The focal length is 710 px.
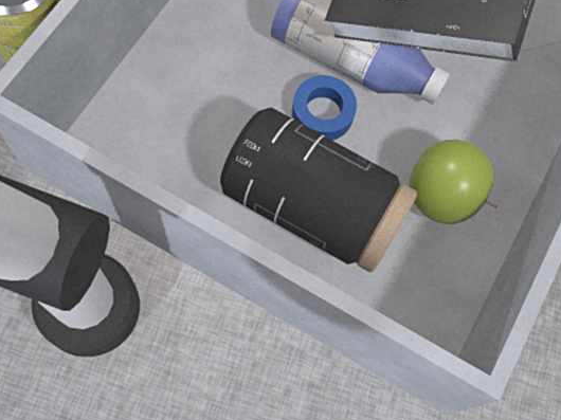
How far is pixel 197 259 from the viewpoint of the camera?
55.1 centimetres

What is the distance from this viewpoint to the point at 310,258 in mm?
589

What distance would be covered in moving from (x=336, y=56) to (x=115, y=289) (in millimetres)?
268

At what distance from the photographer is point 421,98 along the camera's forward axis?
648mm

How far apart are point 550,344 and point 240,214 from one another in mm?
276

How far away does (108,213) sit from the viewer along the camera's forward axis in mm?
577

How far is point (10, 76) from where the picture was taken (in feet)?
1.637

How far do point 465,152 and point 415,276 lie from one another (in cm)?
11.0

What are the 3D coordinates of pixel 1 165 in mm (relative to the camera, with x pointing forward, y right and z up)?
(603, -236, 38)

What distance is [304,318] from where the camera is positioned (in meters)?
0.531

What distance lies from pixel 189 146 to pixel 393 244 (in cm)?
19.4

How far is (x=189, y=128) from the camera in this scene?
623mm

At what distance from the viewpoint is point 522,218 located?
614 millimetres

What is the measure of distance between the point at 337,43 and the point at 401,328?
0.266 metres

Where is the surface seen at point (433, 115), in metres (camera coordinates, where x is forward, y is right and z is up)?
(0.643, 0.138, 0.085)

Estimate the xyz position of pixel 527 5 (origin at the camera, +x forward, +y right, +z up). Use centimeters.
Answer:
(50.3, 17.5, 14.4)

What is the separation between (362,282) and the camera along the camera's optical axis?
0.585m
